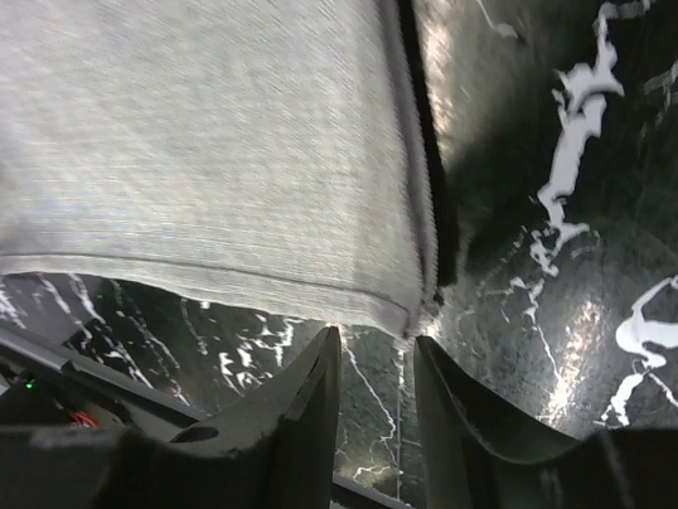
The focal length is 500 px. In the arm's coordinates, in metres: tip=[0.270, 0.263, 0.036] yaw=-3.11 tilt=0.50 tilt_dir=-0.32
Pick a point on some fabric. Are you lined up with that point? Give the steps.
Fabric: pixel (203, 136)
Where the gripper would land: (398, 308)
Gap right in the image ≈ -0.071 m
Gap up in the image ≈ 0.045 m
Image right, in the arm's axes = (cos(yaw), sin(yaw)) = (cos(-3.11), sin(-3.11)) = (-1.000, -0.032)
Image up, in the arm's axes = (-sin(yaw), cos(yaw)) = (0.032, -1.000)
Move = gap right × image right + gap up × image up = -0.071 × (-1.000, -0.032) + 0.045 × (0.032, -1.000) = (0.072, -0.043) m
New position = tip + move = (0.270, 0.263) + (0.072, -0.043) = (0.342, 0.220) m
Distance to move = √(0.072² + (-0.043)²) = 0.084 m
Lined up (within 0.02 m)? 0.084 ≥ 0.02, so no
